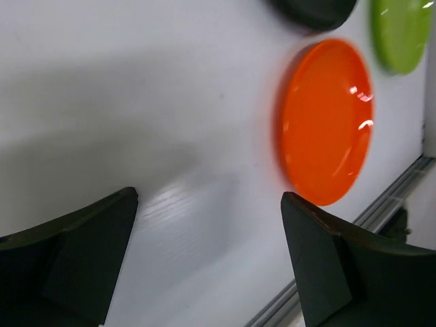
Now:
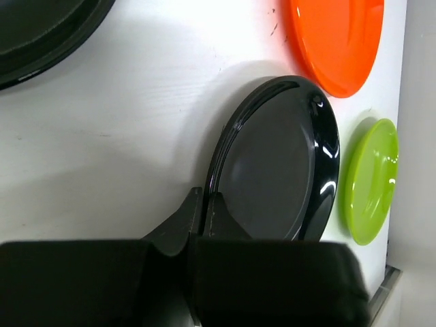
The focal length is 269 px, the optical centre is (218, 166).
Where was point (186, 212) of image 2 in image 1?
on the gripper
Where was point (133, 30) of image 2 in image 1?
out of view
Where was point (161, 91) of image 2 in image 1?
out of view
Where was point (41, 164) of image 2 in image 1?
out of view
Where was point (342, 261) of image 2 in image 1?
on the gripper
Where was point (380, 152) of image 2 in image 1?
out of view
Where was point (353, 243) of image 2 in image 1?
[387, 83]
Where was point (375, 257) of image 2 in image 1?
[410, 120]
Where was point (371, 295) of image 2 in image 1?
[407, 163]
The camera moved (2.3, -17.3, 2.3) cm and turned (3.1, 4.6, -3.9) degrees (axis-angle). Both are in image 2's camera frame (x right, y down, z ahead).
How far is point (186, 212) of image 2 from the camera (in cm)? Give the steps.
Match in image 1: it moves with the camera, so can't triangulate
Depth by eye ≈ 10.6 cm
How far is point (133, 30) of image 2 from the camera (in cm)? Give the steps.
Match in image 1: out of view, so can't triangulate
Depth by eye ≈ 11.6 cm
